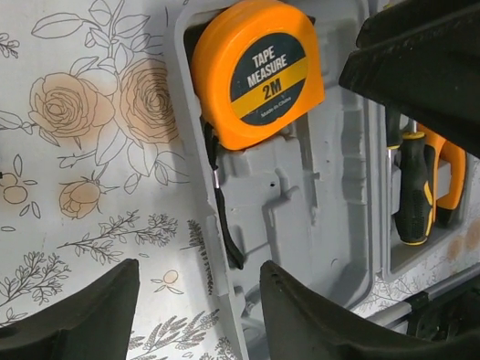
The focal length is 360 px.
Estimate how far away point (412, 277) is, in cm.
33.5
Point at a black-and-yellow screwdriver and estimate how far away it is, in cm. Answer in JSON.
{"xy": [414, 218], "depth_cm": 25.7}
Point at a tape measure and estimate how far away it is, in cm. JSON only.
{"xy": [255, 59], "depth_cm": 14.6}
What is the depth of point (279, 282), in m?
0.117
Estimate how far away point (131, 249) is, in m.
0.179
